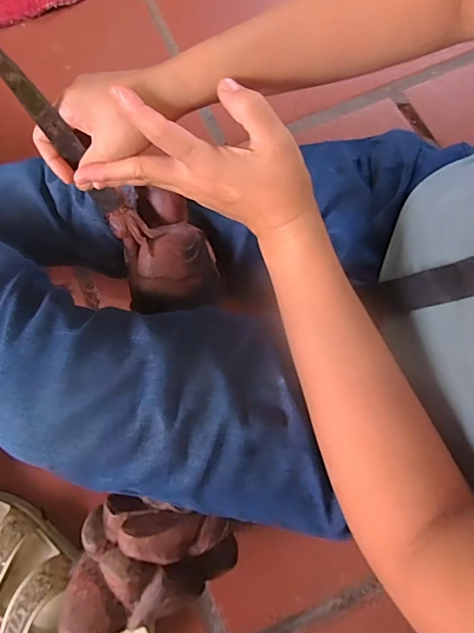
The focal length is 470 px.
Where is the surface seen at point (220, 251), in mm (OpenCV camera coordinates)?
(-19, -68, 473)

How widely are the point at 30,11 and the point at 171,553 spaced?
2.412ft

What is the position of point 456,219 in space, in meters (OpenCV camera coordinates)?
(0.156, -0.076, 0.367)

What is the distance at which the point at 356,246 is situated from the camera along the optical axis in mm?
421

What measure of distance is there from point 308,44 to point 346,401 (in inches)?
9.09

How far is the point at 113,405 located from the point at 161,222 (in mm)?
177

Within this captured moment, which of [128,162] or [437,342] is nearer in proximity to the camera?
[128,162]

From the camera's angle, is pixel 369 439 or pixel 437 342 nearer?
pixel 369 439

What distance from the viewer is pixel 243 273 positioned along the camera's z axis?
0.479 meters

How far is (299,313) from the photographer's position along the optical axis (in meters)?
0.327

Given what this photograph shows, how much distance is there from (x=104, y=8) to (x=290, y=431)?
0.659 metres

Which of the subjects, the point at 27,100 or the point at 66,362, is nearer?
the point at 27,100

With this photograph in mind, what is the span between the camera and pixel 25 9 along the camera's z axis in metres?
0.605

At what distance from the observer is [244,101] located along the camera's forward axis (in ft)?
0.929

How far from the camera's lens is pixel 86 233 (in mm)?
465

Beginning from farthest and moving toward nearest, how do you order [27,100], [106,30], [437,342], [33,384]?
[106,30] → [437,342] → [33,384] → [27,100]

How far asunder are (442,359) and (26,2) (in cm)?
73.2

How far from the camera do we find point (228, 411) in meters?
0.355

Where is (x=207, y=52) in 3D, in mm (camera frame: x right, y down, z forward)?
(-19, -178, 288)

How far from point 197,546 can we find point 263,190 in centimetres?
35.0

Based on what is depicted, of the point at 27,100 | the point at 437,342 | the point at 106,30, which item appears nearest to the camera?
the point at 27,100

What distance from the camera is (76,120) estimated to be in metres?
0.302

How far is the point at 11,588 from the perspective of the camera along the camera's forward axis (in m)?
0.518
